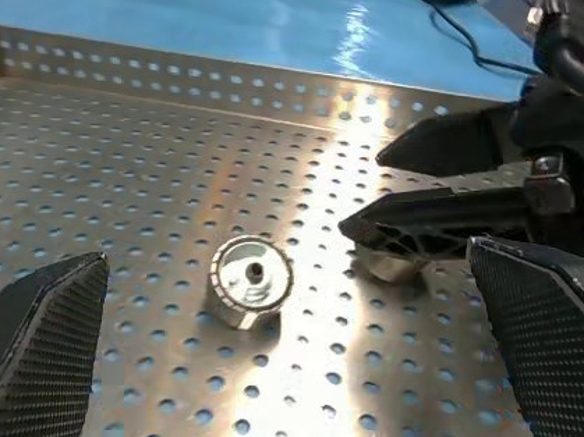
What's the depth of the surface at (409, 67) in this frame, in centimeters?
The camera is 46.4cm from the surface at (409, 67).
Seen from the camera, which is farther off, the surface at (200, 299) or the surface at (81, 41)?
The surface at (81, 41) is deeper.
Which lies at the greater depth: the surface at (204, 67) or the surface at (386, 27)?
The surface at (386, 27).
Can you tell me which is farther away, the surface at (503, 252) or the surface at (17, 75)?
Farther: the surface at (17, 75)
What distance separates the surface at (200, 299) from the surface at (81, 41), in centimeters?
Somewhere around 22.4cm.
